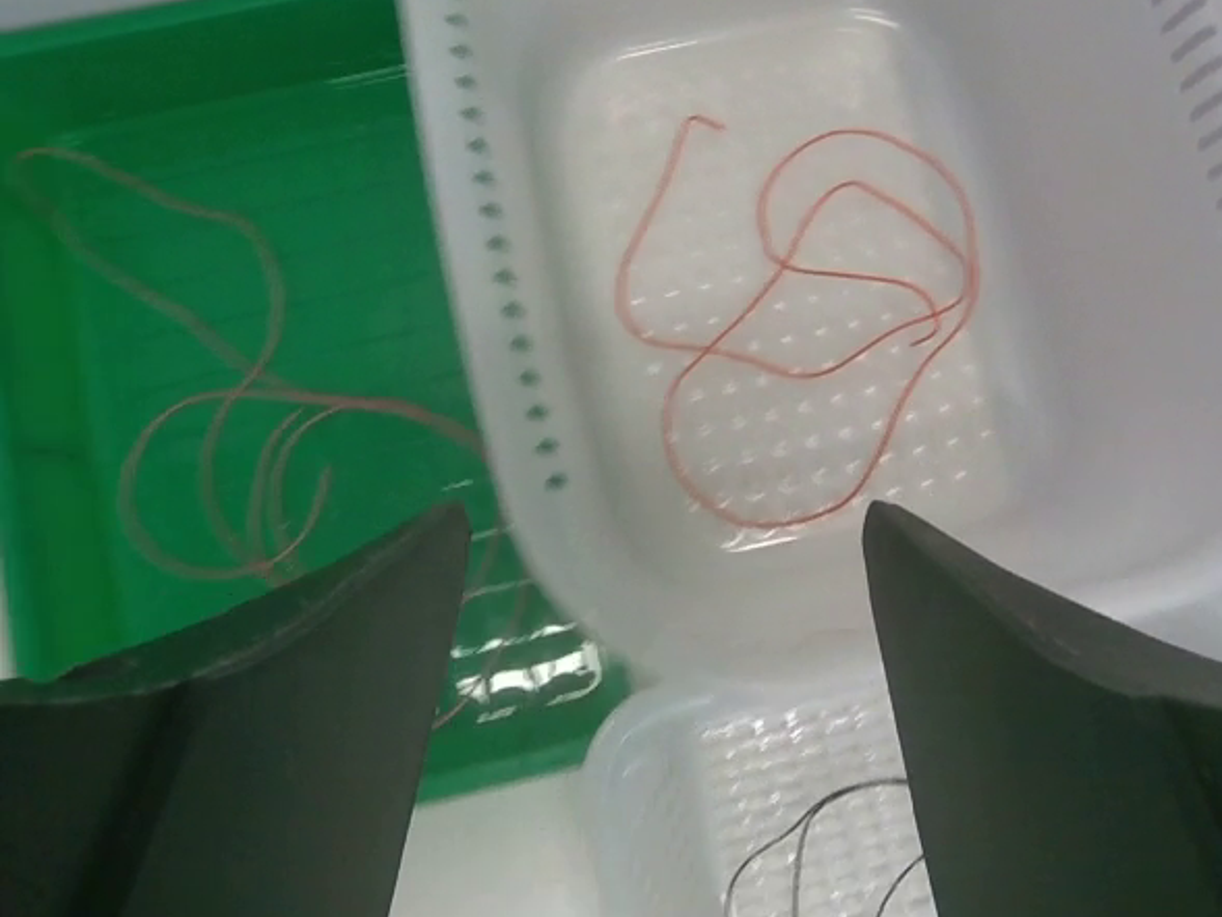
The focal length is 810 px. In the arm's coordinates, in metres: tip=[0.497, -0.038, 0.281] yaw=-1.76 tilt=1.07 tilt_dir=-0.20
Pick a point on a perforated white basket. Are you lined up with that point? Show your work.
Perforated white basket: pixel (1113, 434)
Spot straight below the gripper: (655, 565)
Gap right in the picture ≈ 0.213 m
Gap up in the picture ≈ 0.058 m
Picture right, in the arm's axes = (cos(yaw), sin(yaw)) = (cos(-1.76), sin(-1.76)) = (-0.188, -0.982)
Picture up, in the arm's axes = (-sin(yaw), cos(yaw)) = (0.982, -0.188)
Move = gap right * picture right + gap up * picture up = 0.213 * (-0.188, -0.982) + 0.058 * (0.982, -0.188) = (0.017, -0.220) m
Target = tip + move = (0.497, -0.038) + (0.017, -0.220) = (0.514, -0.258) m
Distance to move = sqrt(0.017^2 + (-0.220)^2) = 0.221 m
Lined up (within 0.02 m)? 0.221 >= 0.02, so no
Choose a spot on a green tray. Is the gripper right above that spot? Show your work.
Green tray: pixel (260, 102)
Spot straight below the gripper: (655, 565)
Gap right in the picture ≈ -0.213 m
Gap up in the picture ≈ 0.243 m
Picture right, in the arm's axes = (cos(yaw), sin(yaw)) = (cos(-1.76), sin(-1.76)) = (-0.188, -0.982)
Picture up, in the arm's axes = (-sin(yaw), cos(yaw)) = (0.982, -0.188)
Move = gap right * picture right + gap up * picture up = -0.213 * (-0.188, -0.982) + 0.243 * (0.982, -0.188) = (0.279, 0.163) m
Target = tip + move = (0.497, -0.038) + (0.279, 0.163) = (0.776, 0.125) m
Distance to move = sqrt(0.279^2 + 0.163^2) = 0.323 m
Lined up (within 0.02 m)? 0.323 >= 0.02, so no
